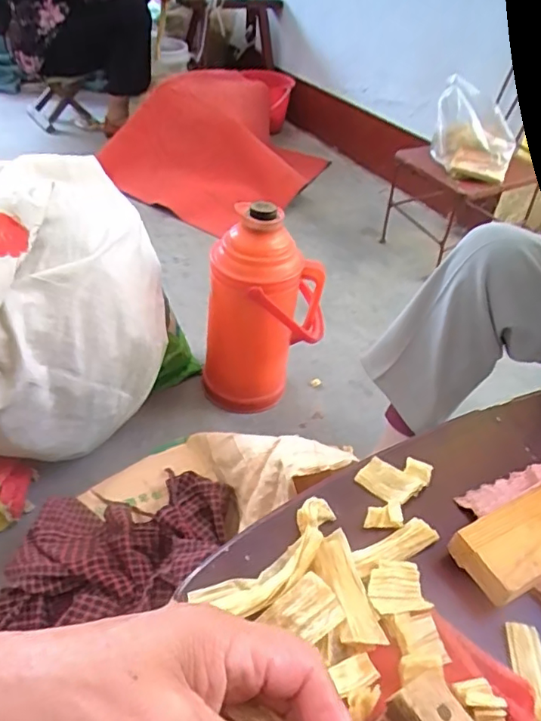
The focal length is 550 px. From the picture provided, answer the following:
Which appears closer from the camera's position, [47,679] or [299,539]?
[47,679]

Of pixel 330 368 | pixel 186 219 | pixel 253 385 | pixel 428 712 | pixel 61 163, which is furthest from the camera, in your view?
pixel 186 219

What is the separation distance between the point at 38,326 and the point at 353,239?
1186 millimetres

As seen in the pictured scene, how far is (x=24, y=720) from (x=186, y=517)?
49.6cm

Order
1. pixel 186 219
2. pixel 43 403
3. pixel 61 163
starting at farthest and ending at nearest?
1. pixel 186 219
2. pixel 61 163
3. pixel 43 403

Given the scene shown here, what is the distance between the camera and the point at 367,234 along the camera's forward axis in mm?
1759

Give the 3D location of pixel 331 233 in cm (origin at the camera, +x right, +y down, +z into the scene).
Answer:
(18.9, -39.3, 171.9)

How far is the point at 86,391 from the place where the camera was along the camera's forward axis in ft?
2.710

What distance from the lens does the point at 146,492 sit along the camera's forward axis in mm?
779

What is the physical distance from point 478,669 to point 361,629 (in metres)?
0.069

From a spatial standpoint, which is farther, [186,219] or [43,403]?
[186,219]

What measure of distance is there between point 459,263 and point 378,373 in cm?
19.5

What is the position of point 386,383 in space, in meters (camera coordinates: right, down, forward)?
(0.174, 0.035, 0.831)

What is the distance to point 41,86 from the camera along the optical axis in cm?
206.7

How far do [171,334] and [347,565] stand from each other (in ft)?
2.412

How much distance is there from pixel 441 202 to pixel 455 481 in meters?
1.568

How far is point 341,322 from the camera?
51.71 inches

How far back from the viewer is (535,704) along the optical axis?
28.3cm

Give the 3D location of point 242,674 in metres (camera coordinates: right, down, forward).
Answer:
(-0.010, 0.116, 0.206)

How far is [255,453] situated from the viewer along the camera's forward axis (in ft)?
2.234

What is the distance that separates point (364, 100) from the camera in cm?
216.0

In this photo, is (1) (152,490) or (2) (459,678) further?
(1) (152,490)

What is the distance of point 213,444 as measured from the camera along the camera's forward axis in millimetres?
791
